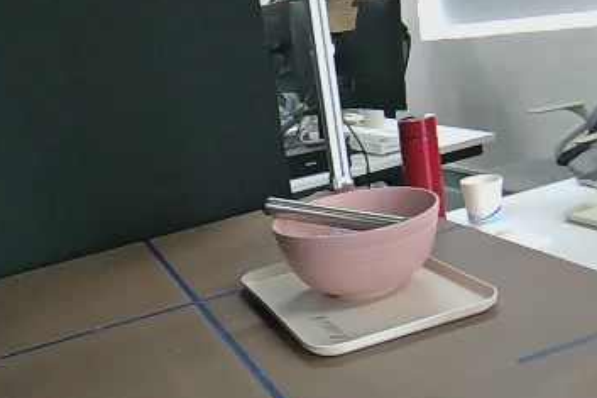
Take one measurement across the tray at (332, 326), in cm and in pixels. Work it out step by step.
Actual span ~ 25.8 cm
Edges: (270, 310), (493, 302)
Apparent span = sqrt((493 - 270)**2 + (310 - 302)**2) = 223 px
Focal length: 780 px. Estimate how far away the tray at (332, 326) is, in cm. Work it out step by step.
Distance from the camera = focal length * actual span / apparent span = 780 * 25.8 / 223 = 90.2 cm
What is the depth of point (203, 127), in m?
1.40
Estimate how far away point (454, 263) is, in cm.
98.0
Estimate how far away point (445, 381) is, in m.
0.70
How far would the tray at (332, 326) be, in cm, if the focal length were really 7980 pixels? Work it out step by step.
Distance from the camera = focal length * actual span / apparent span = 7980 * 25.8 / 223 = 923.2 cm
